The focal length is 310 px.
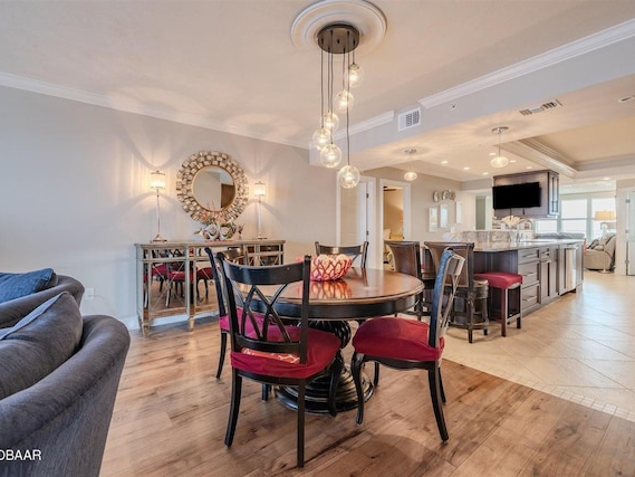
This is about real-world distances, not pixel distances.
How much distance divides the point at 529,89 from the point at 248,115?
9.34 ft

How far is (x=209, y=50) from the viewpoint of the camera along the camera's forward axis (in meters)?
2.46

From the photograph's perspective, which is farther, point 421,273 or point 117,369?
point 421,273

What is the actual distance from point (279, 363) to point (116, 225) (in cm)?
286

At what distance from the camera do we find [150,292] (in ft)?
10.7

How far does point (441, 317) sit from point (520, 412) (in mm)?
781

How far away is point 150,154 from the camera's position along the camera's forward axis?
141 inches

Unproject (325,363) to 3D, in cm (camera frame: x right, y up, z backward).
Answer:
(4, -63, -160)

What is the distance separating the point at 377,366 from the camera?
2.20 meters

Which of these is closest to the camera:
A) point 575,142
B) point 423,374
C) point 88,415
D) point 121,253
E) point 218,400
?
point 88,415

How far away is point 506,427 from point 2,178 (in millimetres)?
4373

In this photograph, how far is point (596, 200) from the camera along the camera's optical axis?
1024 cm

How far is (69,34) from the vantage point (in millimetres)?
2237

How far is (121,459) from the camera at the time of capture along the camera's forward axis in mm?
1492

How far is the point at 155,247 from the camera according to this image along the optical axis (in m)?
3.24

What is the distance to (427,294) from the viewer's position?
377 cm

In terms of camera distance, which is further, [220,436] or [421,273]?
[421,273]

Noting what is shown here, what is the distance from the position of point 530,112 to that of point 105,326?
351cm

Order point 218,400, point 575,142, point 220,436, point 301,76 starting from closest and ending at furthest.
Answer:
1. point 220,436
2. point 218,400
3. point 301,76
4. point 575,142

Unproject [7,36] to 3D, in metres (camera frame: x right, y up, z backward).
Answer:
(-2.30, 1.50, -2.26)

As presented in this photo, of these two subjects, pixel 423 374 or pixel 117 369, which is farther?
pixel 423 374

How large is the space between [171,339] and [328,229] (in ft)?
9.51

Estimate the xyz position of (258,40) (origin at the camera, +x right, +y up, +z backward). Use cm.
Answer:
(-45, 148, -234)
